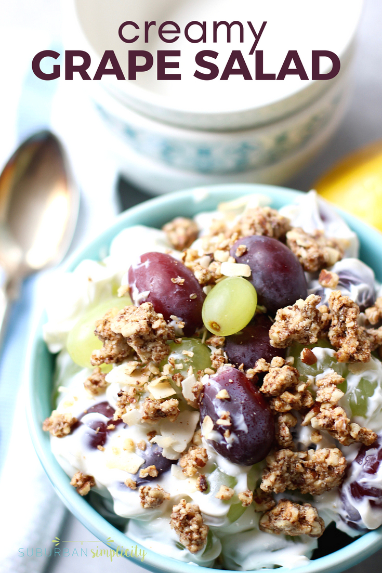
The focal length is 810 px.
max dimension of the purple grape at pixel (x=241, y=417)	24 millimeters
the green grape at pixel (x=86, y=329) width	15 millimeters
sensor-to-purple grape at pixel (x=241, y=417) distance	193 millimeters
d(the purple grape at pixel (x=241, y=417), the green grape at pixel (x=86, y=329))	51 millimeters
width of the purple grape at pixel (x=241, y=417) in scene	16 millimeters
